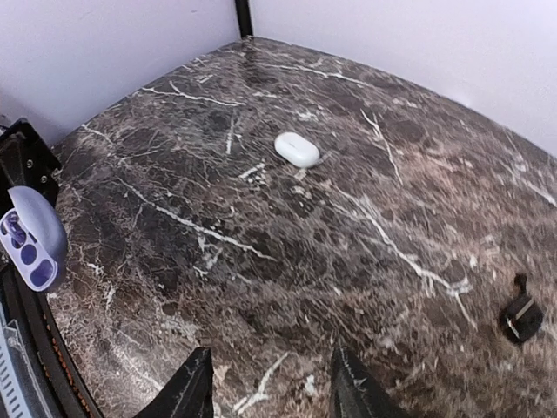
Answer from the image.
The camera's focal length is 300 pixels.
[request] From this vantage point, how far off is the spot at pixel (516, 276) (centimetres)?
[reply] approximately 24.9 cm
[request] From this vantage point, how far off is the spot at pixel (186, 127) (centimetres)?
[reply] approximately 47.5 cm
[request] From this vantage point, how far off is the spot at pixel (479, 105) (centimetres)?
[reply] approximately 46.1 cm
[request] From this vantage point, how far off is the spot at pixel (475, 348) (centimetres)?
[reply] approximately 21.7 cm
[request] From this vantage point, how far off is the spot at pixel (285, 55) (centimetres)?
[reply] approximately 62.6 cm
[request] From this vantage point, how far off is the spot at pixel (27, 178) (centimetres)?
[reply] approximately 16.5 cm
